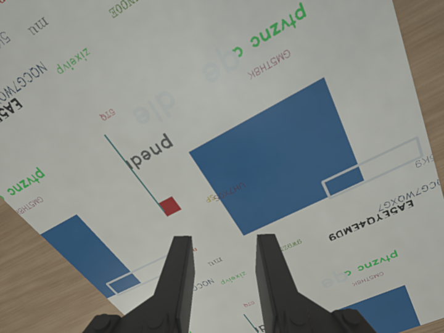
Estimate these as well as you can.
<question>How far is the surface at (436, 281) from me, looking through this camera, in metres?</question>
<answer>Somewhere near 0.164 m.</answer>
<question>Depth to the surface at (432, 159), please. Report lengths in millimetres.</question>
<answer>Somewhere near 131 mm.</answer>
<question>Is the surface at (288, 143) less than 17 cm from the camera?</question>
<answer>yes</answer>
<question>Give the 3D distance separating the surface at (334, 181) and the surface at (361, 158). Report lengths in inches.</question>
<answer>The distance is about 0.7 in.</answer>
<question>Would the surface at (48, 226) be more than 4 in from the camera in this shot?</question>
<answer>yes</answer>
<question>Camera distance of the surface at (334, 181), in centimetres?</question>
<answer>Roughly 13.6 cm from the viewpoint.</answer>
